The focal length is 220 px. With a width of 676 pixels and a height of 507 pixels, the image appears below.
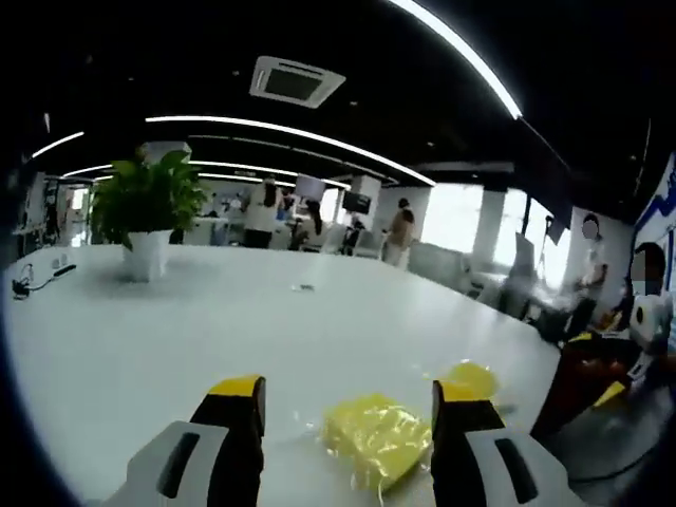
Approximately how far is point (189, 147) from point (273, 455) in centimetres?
676.9

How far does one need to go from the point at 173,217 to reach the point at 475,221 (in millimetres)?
5295

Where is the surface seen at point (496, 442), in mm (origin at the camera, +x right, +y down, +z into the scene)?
(49, 55, 47)

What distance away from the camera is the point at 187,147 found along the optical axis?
12.154 ft

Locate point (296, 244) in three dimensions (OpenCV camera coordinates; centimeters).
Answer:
(-74.9, -45.1, 307.8)

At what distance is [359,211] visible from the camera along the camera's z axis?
12.635 ft

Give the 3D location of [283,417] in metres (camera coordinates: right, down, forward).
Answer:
(-0.068, 0.146, 0.191)

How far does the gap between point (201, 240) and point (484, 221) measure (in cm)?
533.7

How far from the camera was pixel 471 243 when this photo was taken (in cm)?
448.5

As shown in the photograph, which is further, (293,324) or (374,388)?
(293,324)

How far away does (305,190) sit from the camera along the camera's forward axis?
3260mm

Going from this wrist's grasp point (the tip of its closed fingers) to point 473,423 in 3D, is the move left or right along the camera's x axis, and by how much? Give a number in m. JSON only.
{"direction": "right", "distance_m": 0.049}

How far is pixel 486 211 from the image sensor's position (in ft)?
13.705

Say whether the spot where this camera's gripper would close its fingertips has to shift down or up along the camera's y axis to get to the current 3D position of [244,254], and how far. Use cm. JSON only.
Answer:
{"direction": "up", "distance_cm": 14.8}

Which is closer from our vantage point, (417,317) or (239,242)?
(417,317)

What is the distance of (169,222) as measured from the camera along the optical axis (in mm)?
408

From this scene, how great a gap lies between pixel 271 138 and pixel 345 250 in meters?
3.292

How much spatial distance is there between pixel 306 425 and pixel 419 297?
62.2cm

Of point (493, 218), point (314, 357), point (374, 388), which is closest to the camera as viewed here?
point (374, 388)

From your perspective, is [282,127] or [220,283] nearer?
[220,283]

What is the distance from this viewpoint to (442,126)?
2.548 m

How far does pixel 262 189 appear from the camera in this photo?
2440 mm

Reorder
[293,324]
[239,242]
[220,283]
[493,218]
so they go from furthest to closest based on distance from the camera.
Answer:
[493,218]
[239,242]
[220,283]
[293,324]

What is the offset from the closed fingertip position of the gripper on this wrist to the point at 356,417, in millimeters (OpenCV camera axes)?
(9, 72, 42)

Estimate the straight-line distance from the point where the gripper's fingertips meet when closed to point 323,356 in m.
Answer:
0.212

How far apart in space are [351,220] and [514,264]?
332.0 cm

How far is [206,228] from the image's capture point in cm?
250.3
